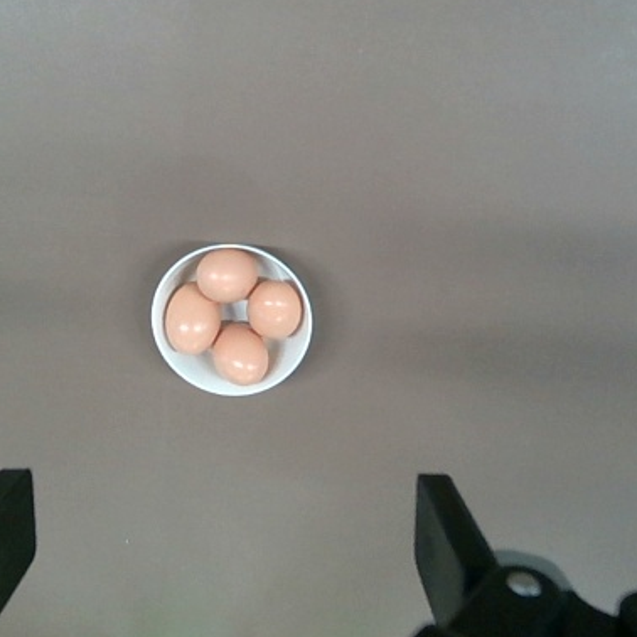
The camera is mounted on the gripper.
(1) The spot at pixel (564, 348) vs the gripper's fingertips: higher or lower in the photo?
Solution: The spot at pixel (564, 348) is higher in the photo.
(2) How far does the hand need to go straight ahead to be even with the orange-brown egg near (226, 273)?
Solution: Around 30.5 centimeters to go.
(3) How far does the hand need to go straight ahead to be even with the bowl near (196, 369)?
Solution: Around 33.3 centimeters to go.
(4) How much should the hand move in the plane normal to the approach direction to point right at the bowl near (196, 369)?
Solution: Move the gripper 4.6 centimeters to the left and 7.1 centimeters down.
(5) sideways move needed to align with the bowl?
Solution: Roughly 4.6 centimeters to the left.
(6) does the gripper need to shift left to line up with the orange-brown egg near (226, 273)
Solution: Yes
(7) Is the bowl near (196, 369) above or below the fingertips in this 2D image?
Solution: The bowl near (196, 369) appears above the fingertips in the 2D image.
